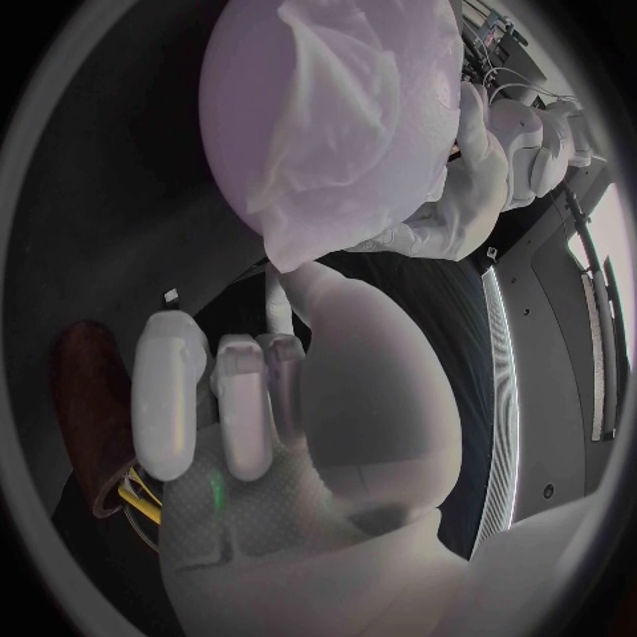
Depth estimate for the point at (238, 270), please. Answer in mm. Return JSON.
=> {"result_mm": 243}
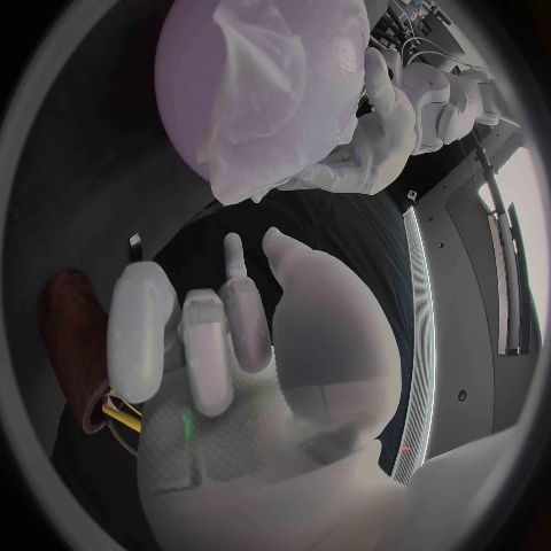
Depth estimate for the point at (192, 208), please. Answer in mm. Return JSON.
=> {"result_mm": 233}
